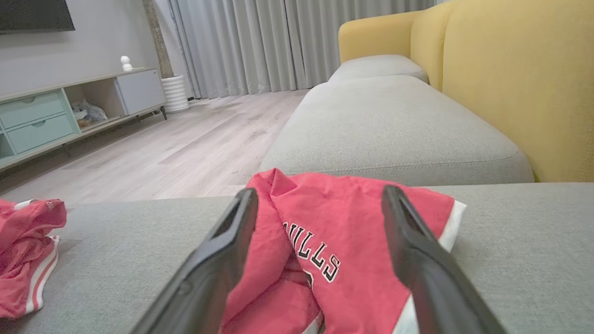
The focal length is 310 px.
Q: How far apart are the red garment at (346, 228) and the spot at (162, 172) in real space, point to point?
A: 163.8 cm
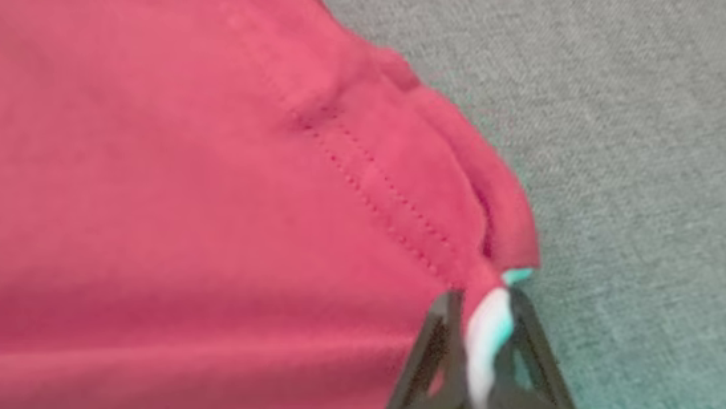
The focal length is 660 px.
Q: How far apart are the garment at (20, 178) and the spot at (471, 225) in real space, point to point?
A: 7.7 cm
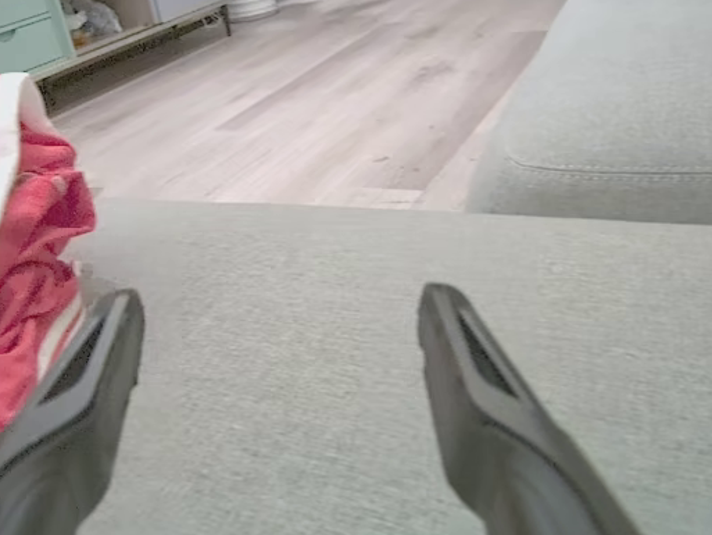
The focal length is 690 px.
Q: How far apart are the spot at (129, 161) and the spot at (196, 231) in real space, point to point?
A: 138.2 cm
